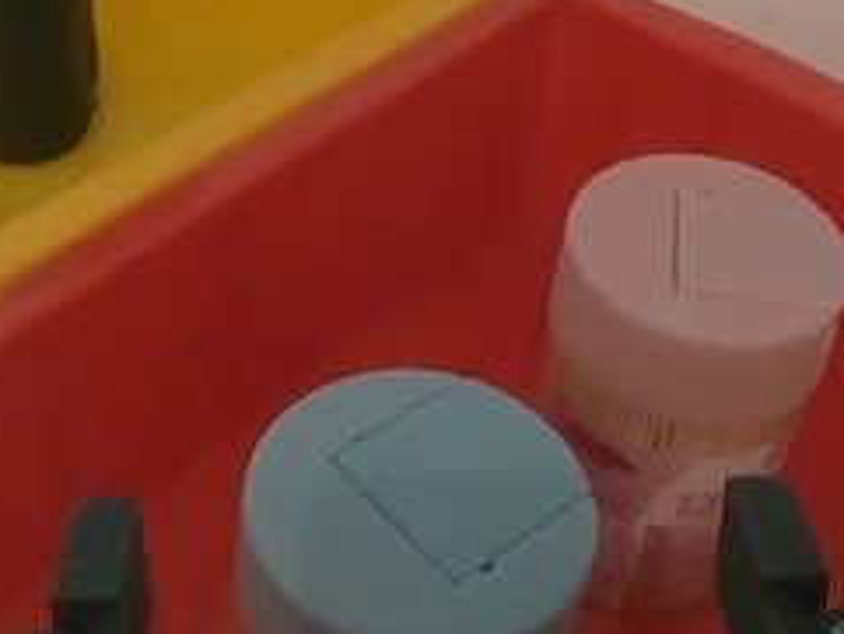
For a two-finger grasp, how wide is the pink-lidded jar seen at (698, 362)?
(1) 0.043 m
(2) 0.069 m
(1)
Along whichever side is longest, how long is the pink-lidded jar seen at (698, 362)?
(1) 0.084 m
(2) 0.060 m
(1)
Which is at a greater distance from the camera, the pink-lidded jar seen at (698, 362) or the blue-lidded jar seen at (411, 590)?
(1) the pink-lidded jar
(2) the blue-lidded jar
(1)
